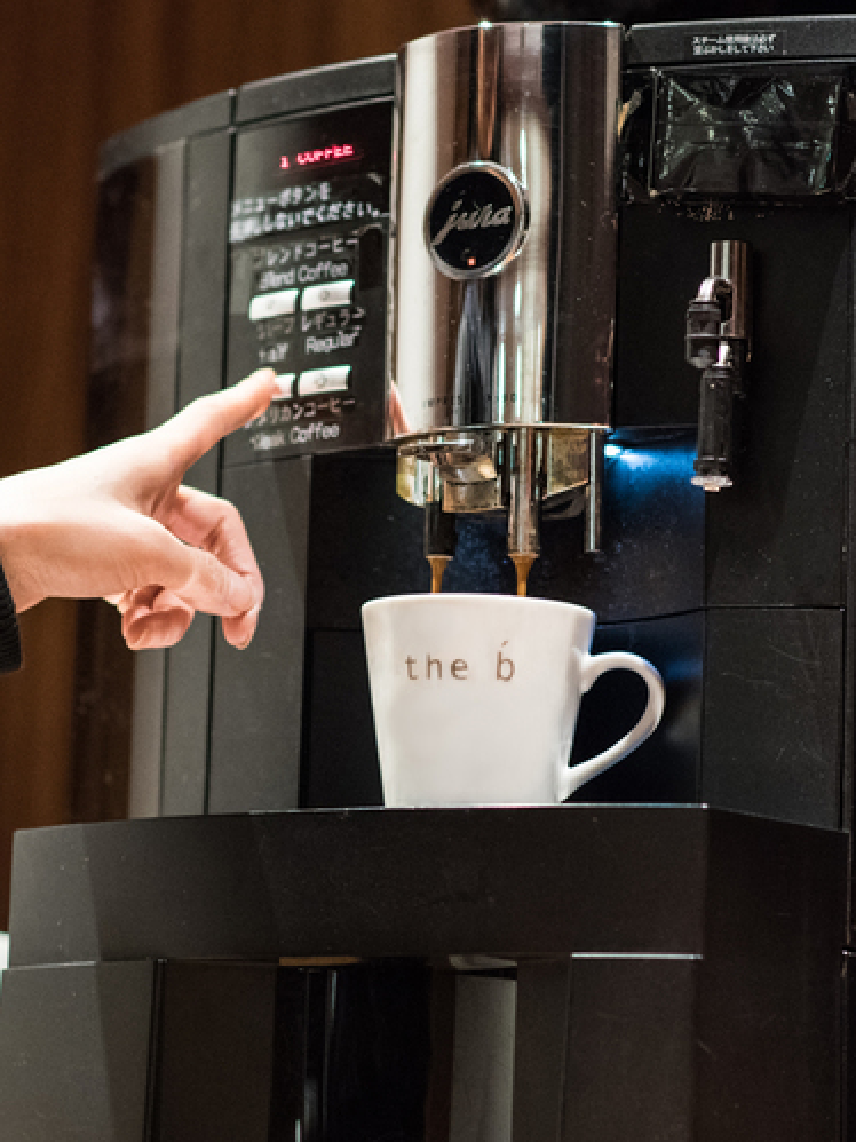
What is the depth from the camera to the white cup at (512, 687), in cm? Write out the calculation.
Edges: (371, 700), (665, 700)
Real size across the view ~ 12.4 cm
Size in the image = 665 - 371 = 294 px
Focal length ~ 4750 px
Depth = focal length * real size / size in the image = 4750 * 12.4 / 294 = 200.3 cm
